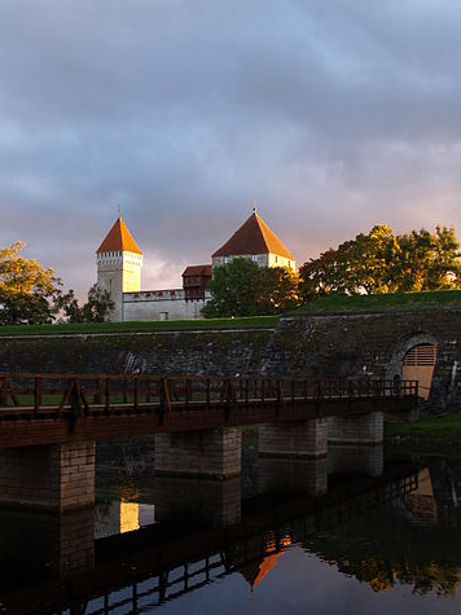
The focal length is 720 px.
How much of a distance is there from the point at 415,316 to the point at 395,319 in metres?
1.32

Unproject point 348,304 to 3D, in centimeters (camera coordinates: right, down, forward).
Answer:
(870, -17, 5288)

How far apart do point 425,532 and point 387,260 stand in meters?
50.4

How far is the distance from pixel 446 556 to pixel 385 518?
13.6 ft

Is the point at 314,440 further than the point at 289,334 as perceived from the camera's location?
No

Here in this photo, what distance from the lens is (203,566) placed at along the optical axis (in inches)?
607

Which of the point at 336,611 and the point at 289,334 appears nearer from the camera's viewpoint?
the point at 336,611

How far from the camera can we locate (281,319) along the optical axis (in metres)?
53.2

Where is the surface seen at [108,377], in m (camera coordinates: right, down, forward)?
(-3.33, 1.90, 19.31)

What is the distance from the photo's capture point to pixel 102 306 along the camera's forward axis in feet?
257

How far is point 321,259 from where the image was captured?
221 ft

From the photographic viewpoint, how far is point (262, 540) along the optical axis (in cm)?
1785

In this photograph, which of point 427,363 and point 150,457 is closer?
point 150,457

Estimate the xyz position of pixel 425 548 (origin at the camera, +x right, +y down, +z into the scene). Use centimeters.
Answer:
(462, 571, 1687)

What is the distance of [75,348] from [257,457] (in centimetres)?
3086

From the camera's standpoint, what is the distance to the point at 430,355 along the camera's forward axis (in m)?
46.1

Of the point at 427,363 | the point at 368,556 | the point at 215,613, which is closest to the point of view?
the point at 215,613

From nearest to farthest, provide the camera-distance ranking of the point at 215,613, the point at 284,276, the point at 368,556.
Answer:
the point at 215,613, the point at 368,556, the point at 284,276

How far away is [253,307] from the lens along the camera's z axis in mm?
74896

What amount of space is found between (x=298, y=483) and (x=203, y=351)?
92.2 ft

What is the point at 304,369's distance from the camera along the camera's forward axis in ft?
156

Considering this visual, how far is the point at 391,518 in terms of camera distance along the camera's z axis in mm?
20331

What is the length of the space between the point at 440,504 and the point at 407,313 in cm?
2729
